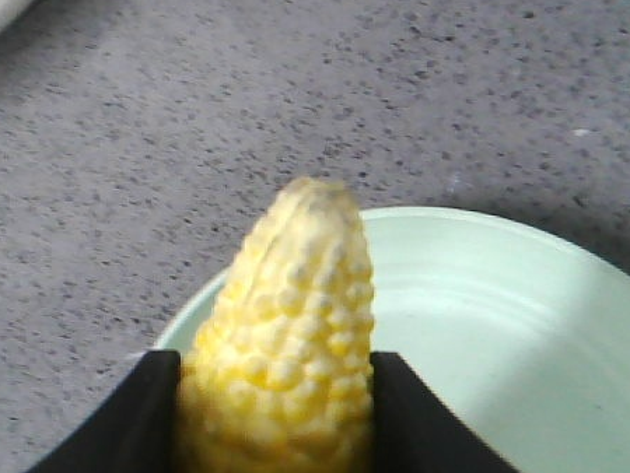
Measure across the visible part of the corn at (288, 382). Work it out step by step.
Physical size: about 2.9 cm
Endpoints: (181, 382), (370, 382)
Size in the image = 370 - 181 = 189 px
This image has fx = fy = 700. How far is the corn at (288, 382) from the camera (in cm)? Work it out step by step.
Depth = focal length * physical size / size in the image = 700 * 2.9 / 189 = 10.7 cm
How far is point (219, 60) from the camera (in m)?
0.269
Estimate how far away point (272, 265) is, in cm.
10.6
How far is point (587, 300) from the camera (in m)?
0.177
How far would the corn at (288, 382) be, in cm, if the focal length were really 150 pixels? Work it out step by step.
Depth = focal length * physical size / size in the image = 150 * 2.9 / 189 = 2.3 cm
